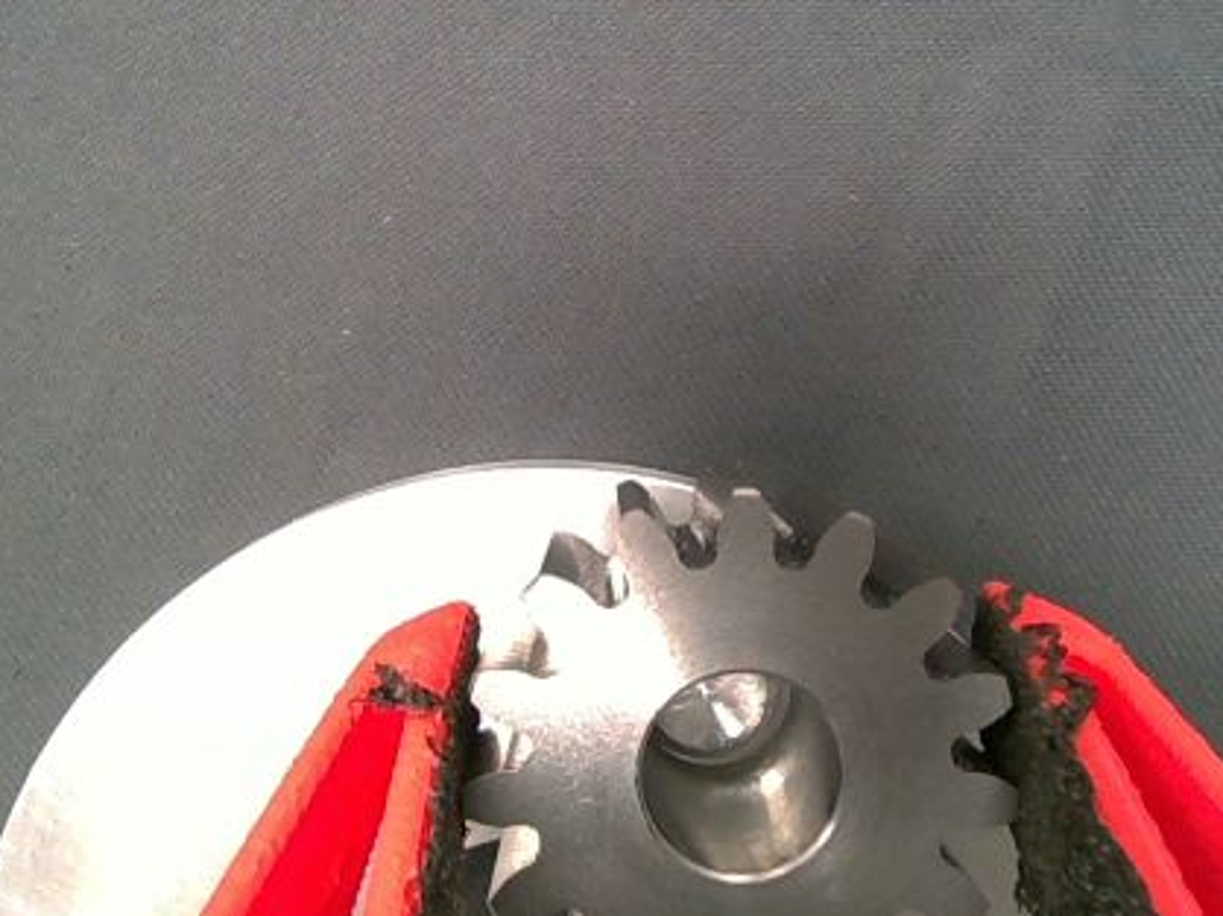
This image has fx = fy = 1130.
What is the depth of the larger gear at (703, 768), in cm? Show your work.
True size: about 3.5 cm
Edges: (505, 763), (988, 777)
Size in pixels = sqrt((988 - 505)^2 + (777 - 763)^2) = 483 px
Distance = focal length * true size / size in pixels = 1130 * 3.5 / 483 = 8.2 cm
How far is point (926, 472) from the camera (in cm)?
13.7
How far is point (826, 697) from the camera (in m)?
0.080
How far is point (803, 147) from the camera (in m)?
0.138
